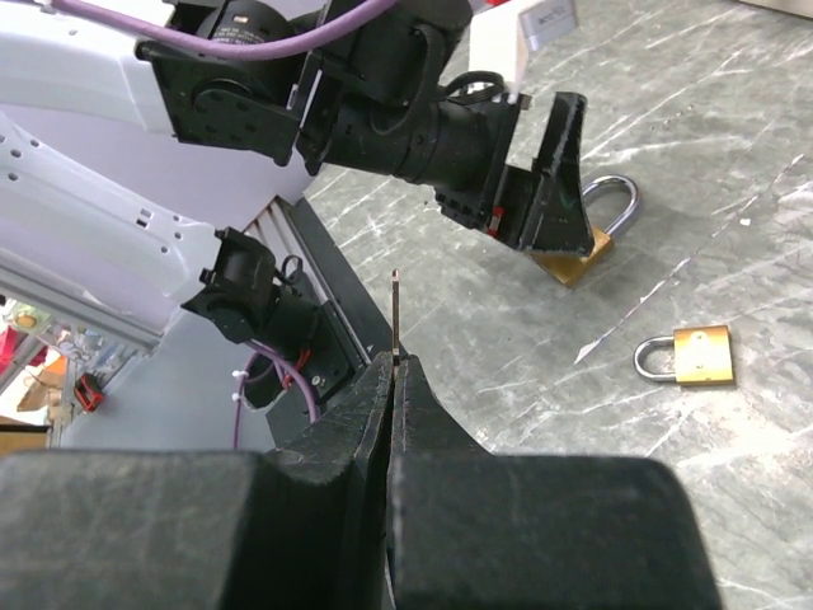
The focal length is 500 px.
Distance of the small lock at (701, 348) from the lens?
Approx. 31.1 centimetres.

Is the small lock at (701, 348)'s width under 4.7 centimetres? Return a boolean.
True

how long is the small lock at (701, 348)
Approx. 5.8 centimetres.

